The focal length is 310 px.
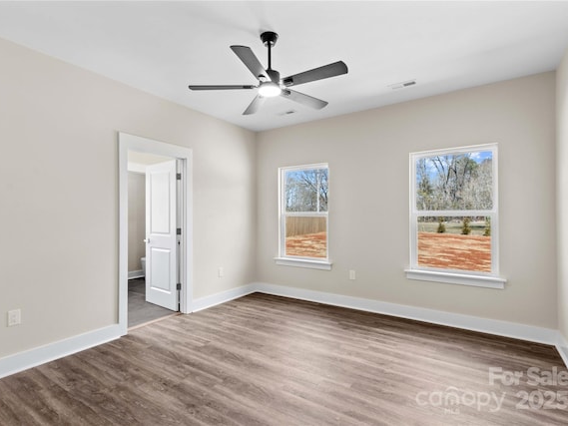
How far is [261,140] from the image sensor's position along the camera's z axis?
534 cm

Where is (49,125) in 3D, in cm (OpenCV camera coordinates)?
(-216, -81, 275)

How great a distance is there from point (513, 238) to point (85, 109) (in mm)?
4633

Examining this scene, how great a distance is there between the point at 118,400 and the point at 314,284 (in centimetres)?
306

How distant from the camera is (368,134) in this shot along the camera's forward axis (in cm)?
427

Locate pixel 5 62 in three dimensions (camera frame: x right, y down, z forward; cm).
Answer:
(-232, -126, 248)

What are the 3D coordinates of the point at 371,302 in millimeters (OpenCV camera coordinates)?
(1179, 1211, 4201)

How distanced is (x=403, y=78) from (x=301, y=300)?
328 centimetres

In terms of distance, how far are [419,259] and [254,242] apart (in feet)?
8.56

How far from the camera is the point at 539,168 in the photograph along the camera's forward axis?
10.6ft

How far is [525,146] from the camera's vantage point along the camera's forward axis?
3304mm

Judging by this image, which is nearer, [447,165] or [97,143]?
[97,143]

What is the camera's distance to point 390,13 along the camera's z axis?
225 cm

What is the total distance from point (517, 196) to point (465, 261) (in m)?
0.89

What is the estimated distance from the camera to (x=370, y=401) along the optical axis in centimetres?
220

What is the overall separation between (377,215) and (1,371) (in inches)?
163

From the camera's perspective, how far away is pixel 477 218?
3611 millimetres

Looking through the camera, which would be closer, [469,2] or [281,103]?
[469,2]

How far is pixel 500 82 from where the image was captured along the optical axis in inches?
135

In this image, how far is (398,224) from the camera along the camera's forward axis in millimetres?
4023

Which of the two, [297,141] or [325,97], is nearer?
[325,97]

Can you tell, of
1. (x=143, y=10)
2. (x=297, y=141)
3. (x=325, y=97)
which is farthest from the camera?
(x=297, y=141)

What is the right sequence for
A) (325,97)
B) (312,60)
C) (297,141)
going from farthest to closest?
1. (297,141)
2. (325,97)
3. (312,60)
